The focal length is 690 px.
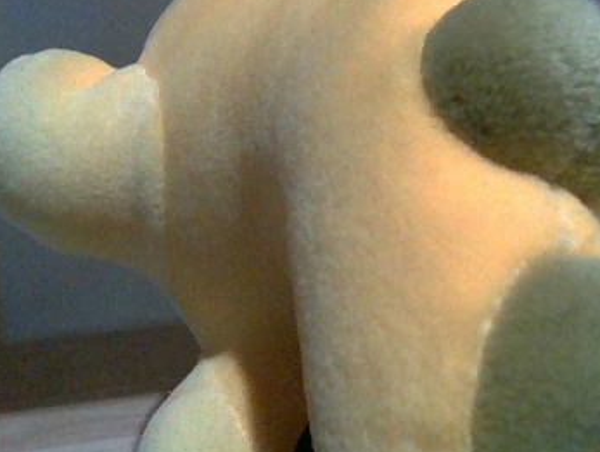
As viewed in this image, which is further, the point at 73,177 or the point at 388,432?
the point at 73,177

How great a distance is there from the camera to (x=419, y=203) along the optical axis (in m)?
0.062

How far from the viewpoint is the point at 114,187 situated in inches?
5.15

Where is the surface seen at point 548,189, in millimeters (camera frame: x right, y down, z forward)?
(22, -3, 60)

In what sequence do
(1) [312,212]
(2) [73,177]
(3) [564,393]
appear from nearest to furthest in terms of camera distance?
(3) [564,393], (1) [312,212], (2) [73,177]

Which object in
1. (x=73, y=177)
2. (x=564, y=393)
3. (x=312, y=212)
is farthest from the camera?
(x=73, y=177)

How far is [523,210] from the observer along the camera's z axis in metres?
0.059

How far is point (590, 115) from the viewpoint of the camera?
0.056 metres

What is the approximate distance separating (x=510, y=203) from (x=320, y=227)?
2.0 cm

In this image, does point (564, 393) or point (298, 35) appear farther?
point (298, 35)

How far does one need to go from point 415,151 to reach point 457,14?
0.014m

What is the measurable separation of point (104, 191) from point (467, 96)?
0.287ft

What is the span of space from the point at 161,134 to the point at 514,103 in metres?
0.083

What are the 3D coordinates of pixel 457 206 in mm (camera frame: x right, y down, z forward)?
(14, -2, 61)

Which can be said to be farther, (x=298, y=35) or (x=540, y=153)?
(x=298, y=35)

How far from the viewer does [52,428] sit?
1.199 feet

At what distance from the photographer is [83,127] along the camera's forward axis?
132 millimetres

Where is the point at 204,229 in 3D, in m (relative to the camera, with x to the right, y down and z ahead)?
(-0.016, 0.000, 0.122)

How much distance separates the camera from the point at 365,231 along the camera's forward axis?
2.58 inches

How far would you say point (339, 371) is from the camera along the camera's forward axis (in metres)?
0.064

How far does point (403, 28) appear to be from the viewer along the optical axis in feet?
0.228
